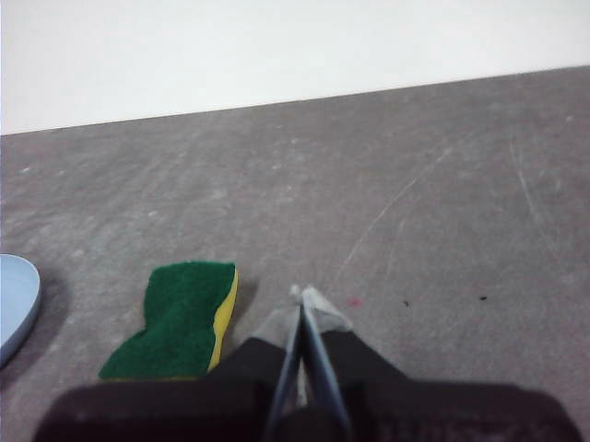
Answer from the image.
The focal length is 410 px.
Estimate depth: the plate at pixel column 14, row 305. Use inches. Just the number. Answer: 13.8
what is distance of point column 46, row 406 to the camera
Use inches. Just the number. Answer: 10.6
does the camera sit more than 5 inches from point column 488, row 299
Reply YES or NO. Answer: YES
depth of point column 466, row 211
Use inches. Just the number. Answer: 15.1
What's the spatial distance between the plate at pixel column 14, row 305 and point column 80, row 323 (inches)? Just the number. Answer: 2.7
